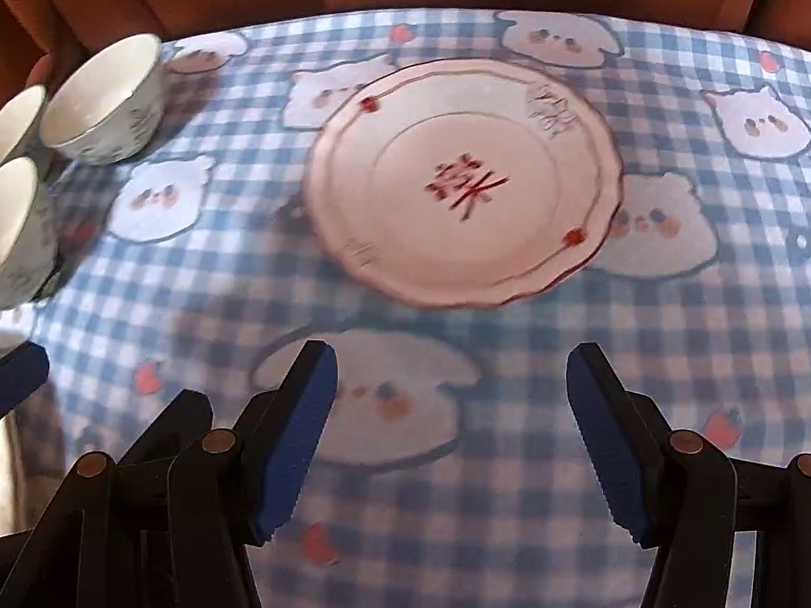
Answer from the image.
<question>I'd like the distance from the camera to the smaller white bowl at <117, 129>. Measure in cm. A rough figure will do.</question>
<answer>26 cm</answer>
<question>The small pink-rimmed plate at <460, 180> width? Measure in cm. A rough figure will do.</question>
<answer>17 cm</answer>
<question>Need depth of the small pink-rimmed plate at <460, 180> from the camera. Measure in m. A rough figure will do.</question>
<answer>0.27 m</answer>
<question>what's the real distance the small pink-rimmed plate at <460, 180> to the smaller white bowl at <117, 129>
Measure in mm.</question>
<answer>249 mm</answer>
